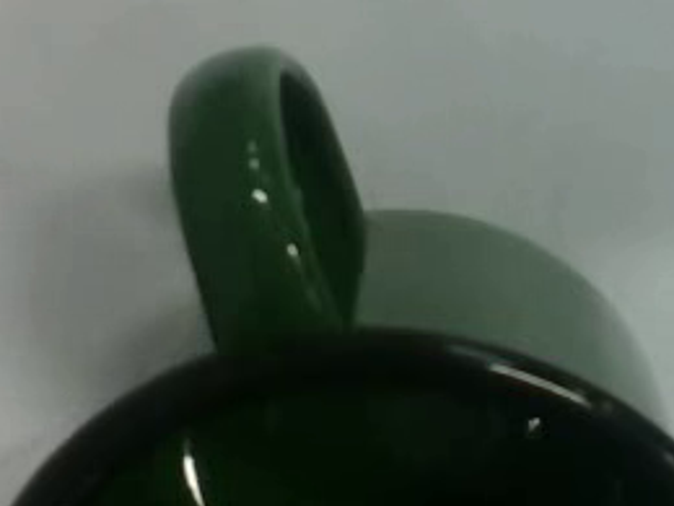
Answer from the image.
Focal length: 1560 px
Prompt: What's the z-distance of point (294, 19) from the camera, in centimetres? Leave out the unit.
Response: 24.7

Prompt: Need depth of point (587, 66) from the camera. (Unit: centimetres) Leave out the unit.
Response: 24.4

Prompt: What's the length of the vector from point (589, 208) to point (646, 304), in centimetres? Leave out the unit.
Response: 1.8

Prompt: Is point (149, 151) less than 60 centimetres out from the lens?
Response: Yes

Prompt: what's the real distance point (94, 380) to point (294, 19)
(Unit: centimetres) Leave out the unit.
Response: 6.7

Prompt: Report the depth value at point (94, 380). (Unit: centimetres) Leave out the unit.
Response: 25.9

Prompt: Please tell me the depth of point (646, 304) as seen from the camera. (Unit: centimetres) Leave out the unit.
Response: 24.9

